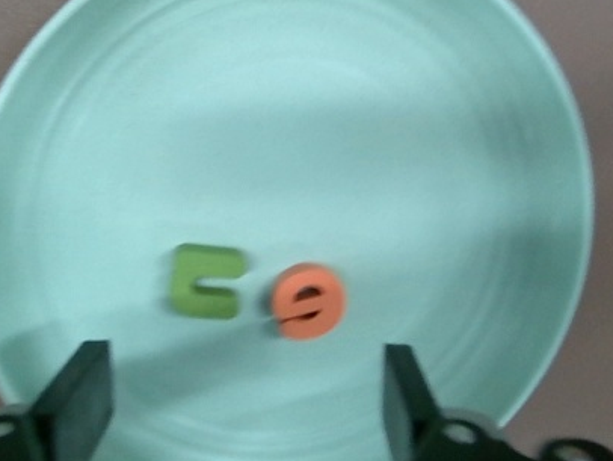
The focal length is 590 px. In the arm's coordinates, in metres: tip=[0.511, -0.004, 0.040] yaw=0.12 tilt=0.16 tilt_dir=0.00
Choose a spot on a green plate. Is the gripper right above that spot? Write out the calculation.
Green plate: pixel (280, 89)
Where the gripper would land: (239, 319)
Error right in the picture ≈ 0.015 m
Error up in the picture ≈ 0.077 m
Picture right, in the arm's axes = (cos(yaw), sin(yaw)) = (cos(0.12), sin(0.12)) = (0.993, 0.120)
Picture up, in the arm's axes = (-sin(yaw), cos(yaw)) = (-0.120, 0.993)
Move = error right × picture right + error up × picture up = 0.015 × (0.993, 0.120) + 0.077 × (-0.120, 0.993) = (0.006, 0.078) m
New position = tip + move = (0.511, -0.004) + (0.006, 0.078) = (0.517, 0.074) m
Distance to move = √(0.006² + 0.078²) = 0.078 m
Lined up (within 0.02 m)? 0.078 ≥ 0.02, so no
